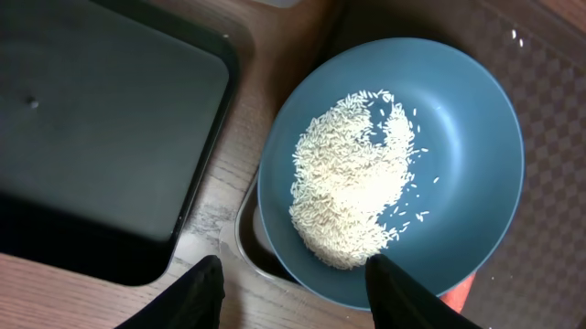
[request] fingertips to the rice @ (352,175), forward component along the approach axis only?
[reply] Approximately 15.0 cm
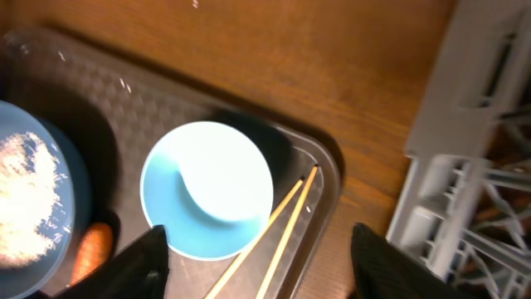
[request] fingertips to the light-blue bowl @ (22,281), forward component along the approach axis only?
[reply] Approximately 12.9 cm
